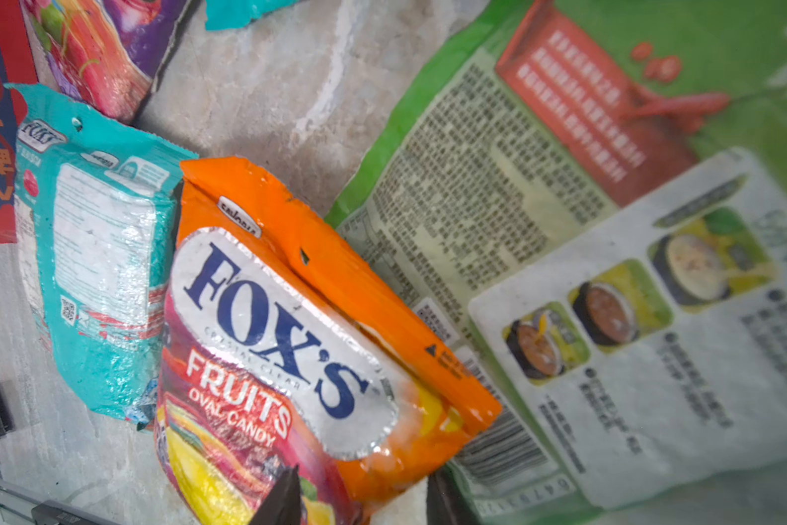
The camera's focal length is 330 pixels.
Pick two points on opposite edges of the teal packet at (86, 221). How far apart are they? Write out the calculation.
Physical size ≈ 13.5 cm
Endpoints: (61, 374), (104, 116)
Size in pixels = √((104 − 61)² + (374 − 116)²) = 262 px
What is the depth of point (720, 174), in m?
0.07
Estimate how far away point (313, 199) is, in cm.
12.6
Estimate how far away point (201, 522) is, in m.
0.13
